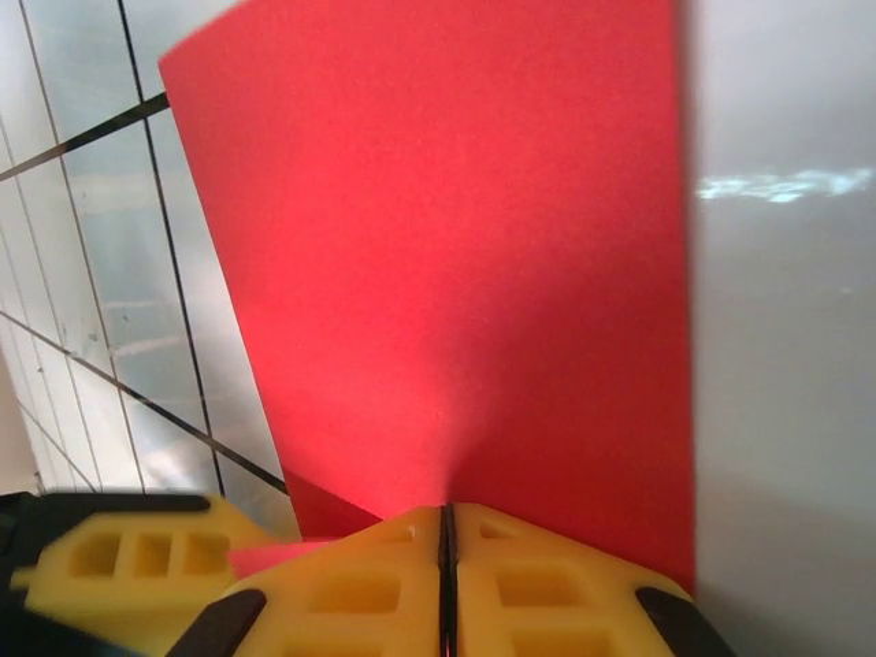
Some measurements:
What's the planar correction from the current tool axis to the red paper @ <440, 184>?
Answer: left 0.002 m, then up 0.057 m
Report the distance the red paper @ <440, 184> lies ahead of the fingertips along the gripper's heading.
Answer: 0.009 m
